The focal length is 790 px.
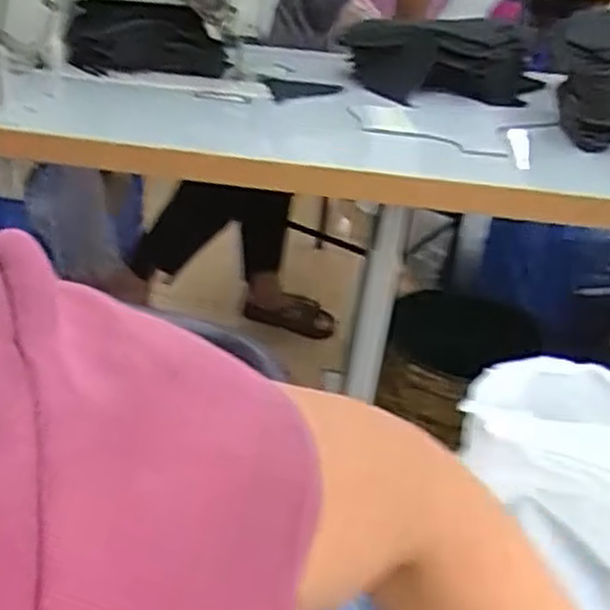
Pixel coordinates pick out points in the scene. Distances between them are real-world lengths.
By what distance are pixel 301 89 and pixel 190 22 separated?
0.182 m

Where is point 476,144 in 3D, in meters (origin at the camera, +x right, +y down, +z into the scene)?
(0.203, -0.193, 0.960)

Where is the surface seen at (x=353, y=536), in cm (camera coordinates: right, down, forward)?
(1.5, 7.5, 26.5)

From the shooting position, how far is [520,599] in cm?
30.9

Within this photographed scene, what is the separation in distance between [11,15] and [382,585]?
40.89 inches

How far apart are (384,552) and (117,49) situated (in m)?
1.018

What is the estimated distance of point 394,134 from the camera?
997 mm

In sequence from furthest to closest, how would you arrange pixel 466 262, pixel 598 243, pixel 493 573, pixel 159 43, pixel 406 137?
pixel 466 262 > pixel 598 243 > pixel 159 43 > pixel 406 137 > pixel 493 573

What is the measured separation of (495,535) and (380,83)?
3.160ft

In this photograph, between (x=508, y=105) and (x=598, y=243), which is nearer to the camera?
(x=508, y=105)

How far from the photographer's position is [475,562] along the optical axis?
0.300 meters

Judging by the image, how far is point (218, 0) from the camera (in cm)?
105.8

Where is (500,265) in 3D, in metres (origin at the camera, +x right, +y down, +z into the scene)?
(0.457, -0.095, 1.911)

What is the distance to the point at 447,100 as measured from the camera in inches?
44.33

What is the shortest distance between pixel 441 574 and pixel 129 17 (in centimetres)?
99.0

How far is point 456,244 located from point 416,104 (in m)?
0.836

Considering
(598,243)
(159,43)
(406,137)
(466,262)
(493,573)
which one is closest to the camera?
(493,573)

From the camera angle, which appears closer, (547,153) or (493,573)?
(493,573)

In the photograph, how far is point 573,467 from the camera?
1.499 feet

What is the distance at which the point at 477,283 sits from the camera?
6.416 feet

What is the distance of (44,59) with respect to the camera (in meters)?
1.103

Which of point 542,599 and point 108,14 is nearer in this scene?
point 542,599

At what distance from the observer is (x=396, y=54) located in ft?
3.749
